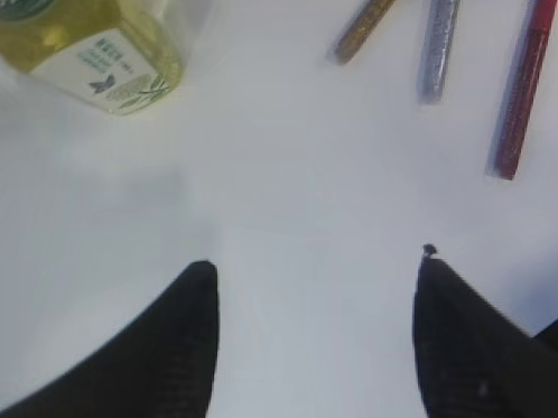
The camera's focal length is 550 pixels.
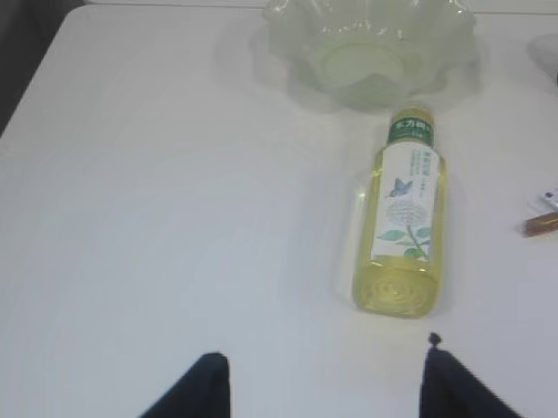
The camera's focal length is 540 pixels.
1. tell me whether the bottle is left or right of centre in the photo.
right
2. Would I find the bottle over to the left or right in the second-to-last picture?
left
